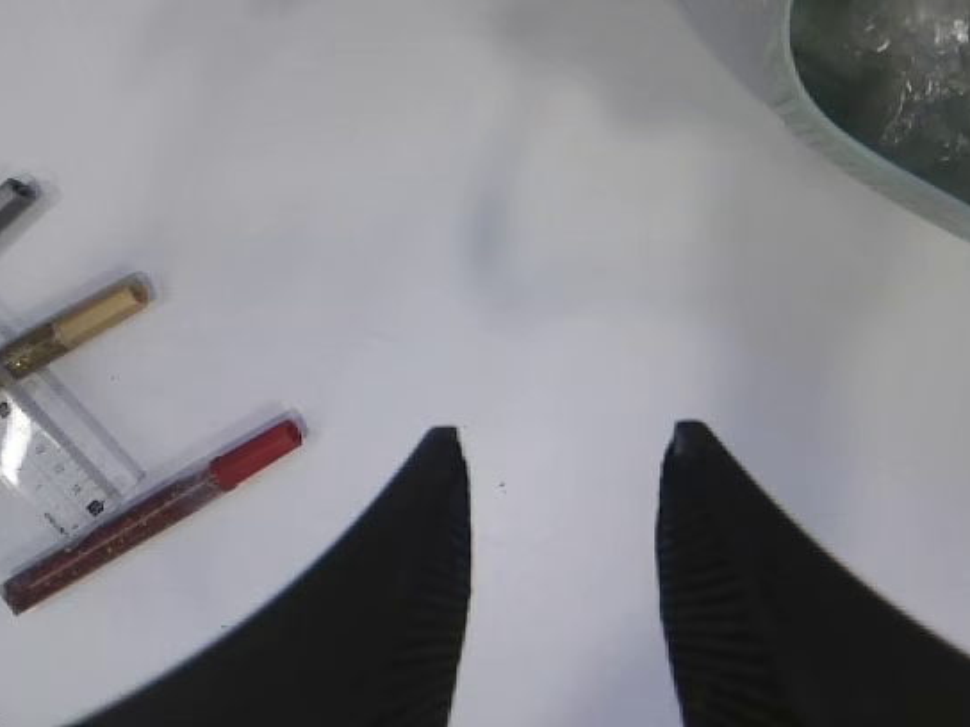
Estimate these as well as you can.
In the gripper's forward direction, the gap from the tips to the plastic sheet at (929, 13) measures 196mm.
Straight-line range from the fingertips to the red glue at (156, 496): 274mm.
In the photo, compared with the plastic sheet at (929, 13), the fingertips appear lower.
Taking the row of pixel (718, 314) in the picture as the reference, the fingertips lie below it.
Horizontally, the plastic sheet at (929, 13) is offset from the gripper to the right.
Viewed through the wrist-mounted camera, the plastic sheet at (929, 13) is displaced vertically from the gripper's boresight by 29mm up.
